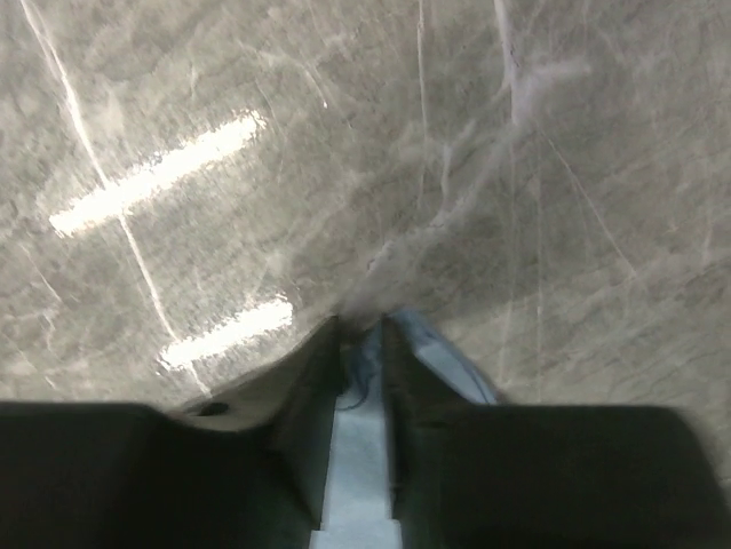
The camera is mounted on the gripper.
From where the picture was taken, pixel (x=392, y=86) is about 119 millimetres away.
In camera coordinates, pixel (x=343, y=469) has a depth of 179 millimetres.
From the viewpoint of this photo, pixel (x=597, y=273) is 144 millimetres away.
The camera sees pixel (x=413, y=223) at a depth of 136 millimetres.
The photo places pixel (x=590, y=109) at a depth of 122 millimetres.
